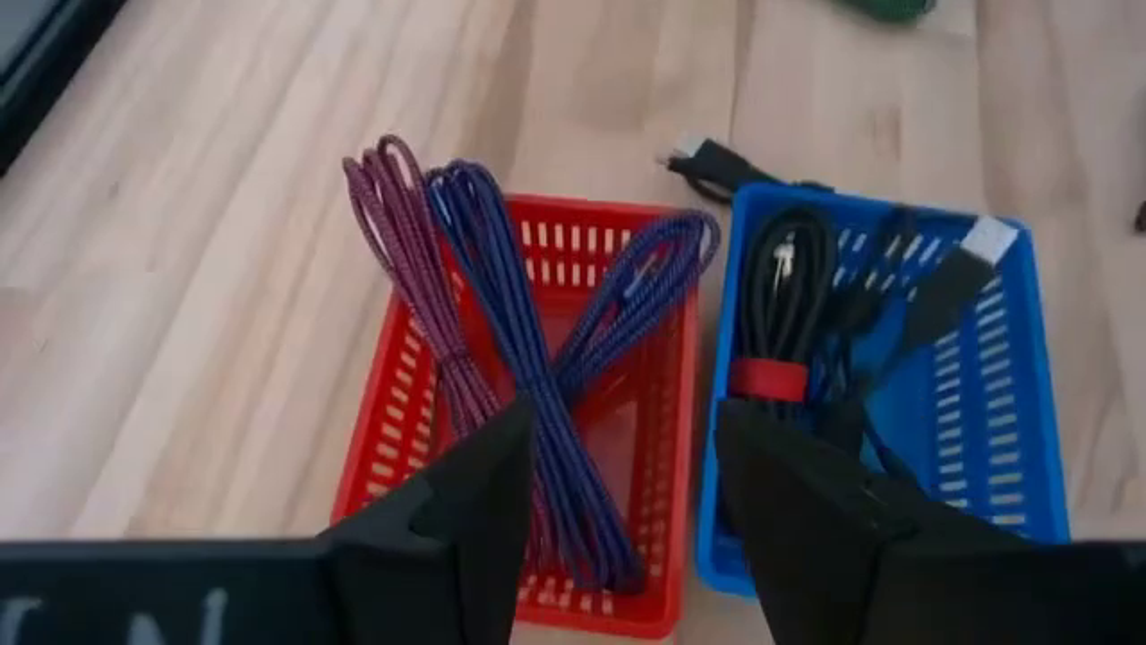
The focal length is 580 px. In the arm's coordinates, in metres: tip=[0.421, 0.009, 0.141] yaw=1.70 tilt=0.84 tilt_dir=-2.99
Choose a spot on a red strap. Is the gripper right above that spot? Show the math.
Red strap: pixel (765, 378)
Spot straight below the gripper: (617, 523)
Offset right in the picture ≈ 0.055 m
Offset up in the picture ≈ 0.047 m
Picture right, in the arm's axes = (cos(yaw), sin(yaw)) = (cos(1.70), sin(1.70)) = (-0.129, 0.992)
Picture up, in the arm's axes = (-sin(yaw), cos(yaw)) = (-0.992, -0.129)
Move = offset right × picture right + offset up × picture up = 0.055 × (-0.129, 0.992) + 0.047 × (-0.992, -0.129) = (-0.054, 0.048) m
Goal = tip + move = (0.421, 0.009) + (-0.054, 0.048) = (0.367, 0.057) m
Length of the move = √((-0.054)² + 0.048²) = 0.072 m
Lined up (within 0.02 m)? 0.072 ≥ 0.02, so no
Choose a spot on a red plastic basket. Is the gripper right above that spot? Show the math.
Red plastic basket: pixel (634, 412)
Spot straight below the gripper: (617, 523)
Offset right in the picture ≈ 0.010 m
Offset up in the picture ≈ 0.052 m
Picture right, in the arm's axes = (cos(yaw), sin(yaw)) = (cos(1.70), sin(1.70)) = (-0.129, 0.992)
Picture up, in the arm's axes = (-sin(yaw), cos(yaw)) = (-0.992, -0.129)
Move = offset right × picture right + offset up × picture up = 0.010 × (-0.129, 0.992) + 0.052 × (-0.992, -0.129) = (-0.053, 0.003) m
Goal = tip + move = (0.421, 0.009) + (-0.053, 0.003) = (0.368, 0.012) m
Length of the move = √((-0.053)² + 0.003²) = 0.053 m
Lined up (within 0.02 m)? 0.053 ≥ 0.02, so no
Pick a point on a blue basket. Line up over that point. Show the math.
Blue basket: pixel (960, 411)
Spot straight below the gripper: (617, 523)
Offset right in the picture ≈ 0.141 m
Offset up in the picture ≈ 0.044 m
Picture right, in the arm's axes = (cos(yaw), sin(yaw)) = (cos(1.70), sin(1.70)) = (-0.129, 0.992)
Picture up, in the arm's axes = (-sin(yaw), cos(yaw)) = (-0.992, -0.129)
Move = offset right × picture right + offset up × picture up = 0.141 × (-0.129, 0.992) + 0.044 × (-0.992, -0.129) = (-0.062, 0.134) m
Goal = tip + move = (0.421, 0.009) + (-0.062, 0.134) = (0.359, 0.143) m
Length of the move = √((-0.062)² + 0.134²) = 0.148 m
Lined up to begin with (within 0.02 m)? 0.148 ≥ 0.02, so no
